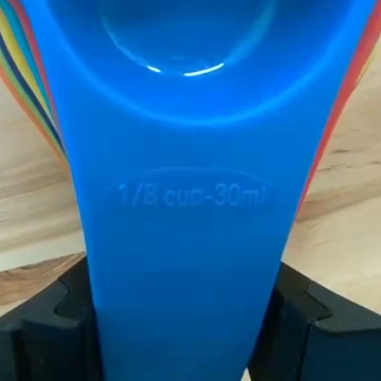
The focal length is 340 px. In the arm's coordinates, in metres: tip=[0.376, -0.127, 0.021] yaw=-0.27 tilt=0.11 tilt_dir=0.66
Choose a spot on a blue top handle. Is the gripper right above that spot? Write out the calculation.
Blue top handle: at (182, 243)
Spot straight below the gripper: (177, 252)
Gap right in the picture ≈ -0.006 m
Gap up in the picture ≈ 0.021 m
Picture right, in the arm's axes = (cos(yaw), sin(yaw)) = (cos(-0.27), sin(-0.27)) = (0.964, -0.267)
Picture up, in the arm's axes = (-sin(yaw), cos(yaw)) = (0.267, 0.964)
Move = gap right × picture right + gap up × picture up = -0.006 × (0.964, -0.267) + 0.021 × (0.267, 0.964) = (0.000, 0.022) m
Goal = tip + move = (0.376, -0.127) + (0.000, 0.022) = (0.376, -0.105) m
Distance to move = √(0.000² + 0.022²) = 0.022 m
Lined up (within 0.02 m)? 0.022 ≥ 0.02, so no
